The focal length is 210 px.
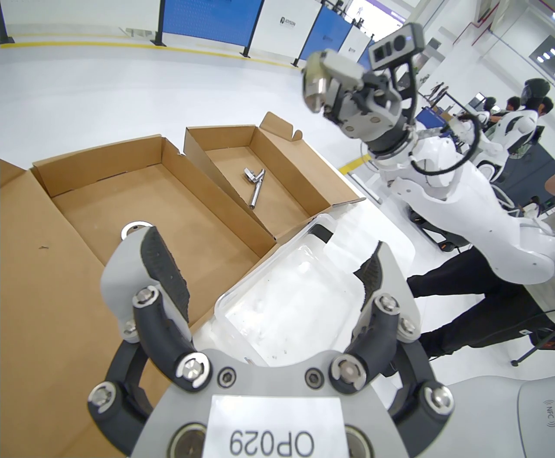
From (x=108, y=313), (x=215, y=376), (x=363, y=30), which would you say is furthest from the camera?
(x=363, y=30)

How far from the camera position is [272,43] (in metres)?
3.209

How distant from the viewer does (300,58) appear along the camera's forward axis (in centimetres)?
374.8

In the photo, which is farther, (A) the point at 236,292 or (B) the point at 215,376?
(A) the point at 236,292

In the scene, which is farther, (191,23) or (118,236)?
(191,23)

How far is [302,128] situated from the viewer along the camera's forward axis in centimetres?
244.4

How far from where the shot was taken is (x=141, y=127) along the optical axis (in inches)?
52.25

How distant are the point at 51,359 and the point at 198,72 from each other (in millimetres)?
2727

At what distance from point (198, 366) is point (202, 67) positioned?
298.2 cm

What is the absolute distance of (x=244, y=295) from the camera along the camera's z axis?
35.0 cm

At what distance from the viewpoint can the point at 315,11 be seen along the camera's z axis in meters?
3.154

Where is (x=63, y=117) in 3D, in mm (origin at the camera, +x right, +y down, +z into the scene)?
(-1189, -667, 1093)

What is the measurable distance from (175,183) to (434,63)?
759.5cm

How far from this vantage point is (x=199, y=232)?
1.262ft

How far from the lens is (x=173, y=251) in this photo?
1.124 feet

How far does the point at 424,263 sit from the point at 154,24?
12.065ft

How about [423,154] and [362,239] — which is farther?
[362,239]

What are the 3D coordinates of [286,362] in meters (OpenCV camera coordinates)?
(0.027, 0.201, 0.320)

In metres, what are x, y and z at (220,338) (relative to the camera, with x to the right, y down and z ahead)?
(-0.072, 0.154, 0.300)

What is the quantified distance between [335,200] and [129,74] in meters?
2.049

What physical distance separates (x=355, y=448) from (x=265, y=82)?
347.4 centimetres

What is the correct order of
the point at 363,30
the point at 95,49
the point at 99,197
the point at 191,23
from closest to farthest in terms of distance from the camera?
the point at 99,197 → the point at 95,49 → the point at 191,23 → the point at 363,30

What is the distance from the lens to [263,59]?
3.327 metres
